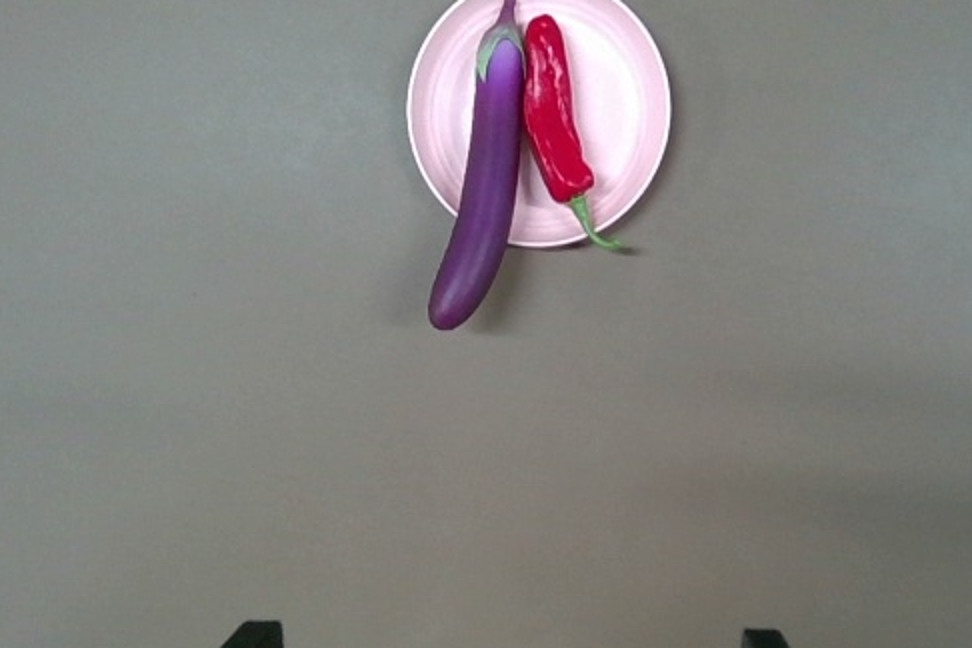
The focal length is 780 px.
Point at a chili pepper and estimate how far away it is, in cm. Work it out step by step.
Position in the image: (549, 97)
Edge pixels: (528, 25), (587, 235)
Size in the image = sqrt((587 - 528)^2 + (235 - 25)^2) = 218 px
True size ≈ 15.7 cm
Distance from the camera = focal length * true size / size in the image = 780 * 15.7 / 218 = 56.2 cm
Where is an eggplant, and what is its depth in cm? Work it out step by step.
Position in the image: (483, 227)
Edge pixels: (458, 324), (516, 22)
Size in the image = sqrt((516 - 458)^2 + (324 - 22)^2) = 308 px
True size ≈ 22.6 cm
Distance from the camera = focal length * true size / size in the image = 780 * 22.6 / 308 = 57.2 cm
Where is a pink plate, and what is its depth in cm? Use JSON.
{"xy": [617, 63], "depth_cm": 58.3}
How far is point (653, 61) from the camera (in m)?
0.570
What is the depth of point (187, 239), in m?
0.637
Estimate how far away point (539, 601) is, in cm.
67.8
